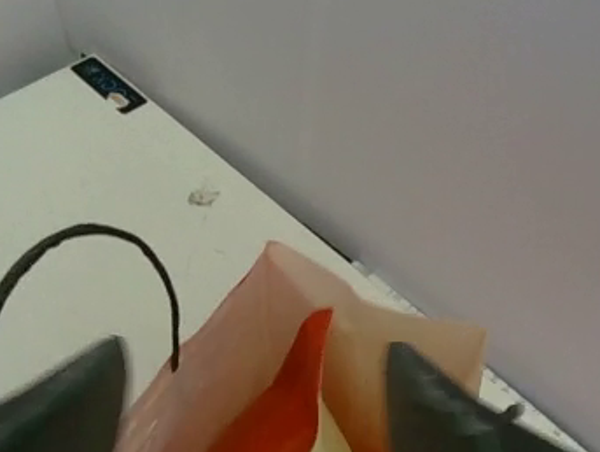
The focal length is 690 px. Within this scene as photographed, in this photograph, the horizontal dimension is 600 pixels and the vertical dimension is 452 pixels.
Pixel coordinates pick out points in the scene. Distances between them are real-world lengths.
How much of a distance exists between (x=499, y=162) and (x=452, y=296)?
0.153 m

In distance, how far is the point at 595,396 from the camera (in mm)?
522

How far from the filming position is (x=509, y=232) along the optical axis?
0.503m

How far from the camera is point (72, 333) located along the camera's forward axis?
0.583 meters

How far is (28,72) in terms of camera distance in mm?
842

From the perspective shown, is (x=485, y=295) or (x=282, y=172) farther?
(x=282, y=172)

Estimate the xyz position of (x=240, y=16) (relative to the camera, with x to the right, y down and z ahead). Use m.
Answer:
(-0.051, -0.179, 0.604)

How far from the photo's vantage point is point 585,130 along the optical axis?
0.416m

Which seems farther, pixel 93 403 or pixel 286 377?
pixel 286 377

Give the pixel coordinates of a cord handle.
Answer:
(74, 230)

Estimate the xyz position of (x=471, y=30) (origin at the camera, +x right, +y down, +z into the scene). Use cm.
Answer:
(10.7, -12.1, 44.1)

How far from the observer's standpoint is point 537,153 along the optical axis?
45.1 cm

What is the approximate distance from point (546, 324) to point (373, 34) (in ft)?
0.828

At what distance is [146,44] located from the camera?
0.743 metres

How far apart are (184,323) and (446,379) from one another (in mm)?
499

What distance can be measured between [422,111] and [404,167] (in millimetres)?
59

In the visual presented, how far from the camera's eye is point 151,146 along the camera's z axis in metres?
0.742

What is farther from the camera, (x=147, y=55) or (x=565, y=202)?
(x=147, y=55)
